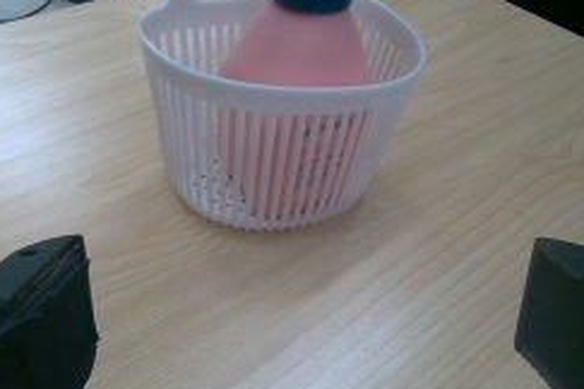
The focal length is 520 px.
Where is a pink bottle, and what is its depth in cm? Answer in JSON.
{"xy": [296, 49], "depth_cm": 23.4}
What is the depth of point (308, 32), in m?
0.231
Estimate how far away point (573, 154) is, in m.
0.376
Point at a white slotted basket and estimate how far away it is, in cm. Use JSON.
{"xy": [272, 150], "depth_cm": 25.0}
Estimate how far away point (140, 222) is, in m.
0.297
